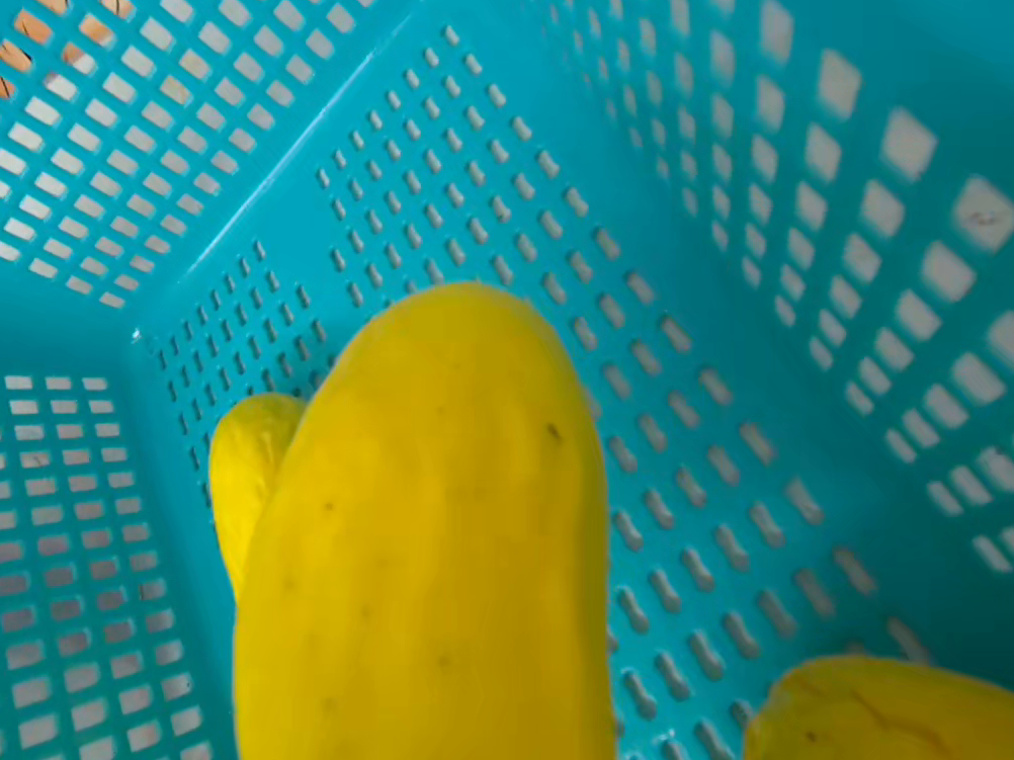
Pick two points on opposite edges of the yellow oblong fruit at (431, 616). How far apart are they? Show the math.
Physical size ≈ 4.2 cm
Edge pixels: (237, 623), (605, 610)
Size in the image = √((605 − 237)² + (623 − 610)²) = 368 px
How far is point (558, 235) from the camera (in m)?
0.188
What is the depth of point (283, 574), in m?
0.076
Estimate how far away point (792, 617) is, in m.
0.146
